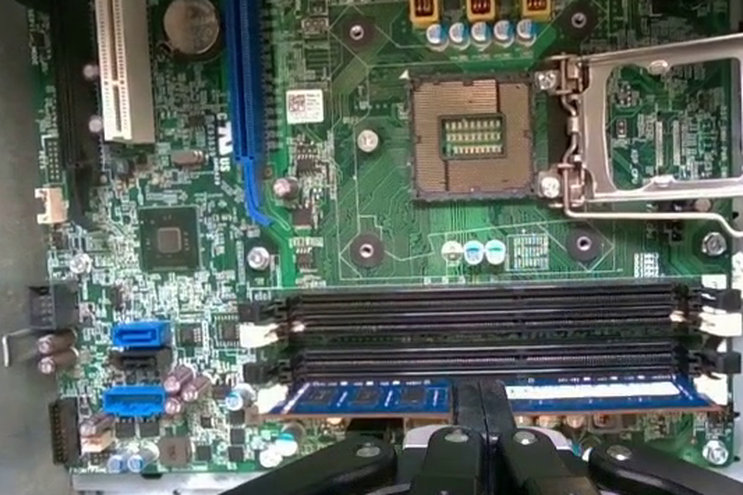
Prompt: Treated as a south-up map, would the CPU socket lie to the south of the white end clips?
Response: yes

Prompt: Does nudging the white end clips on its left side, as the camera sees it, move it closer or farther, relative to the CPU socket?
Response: farther

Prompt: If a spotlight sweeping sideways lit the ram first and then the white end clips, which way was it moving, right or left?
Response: right

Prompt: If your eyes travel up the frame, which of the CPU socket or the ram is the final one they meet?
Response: the CPU socket

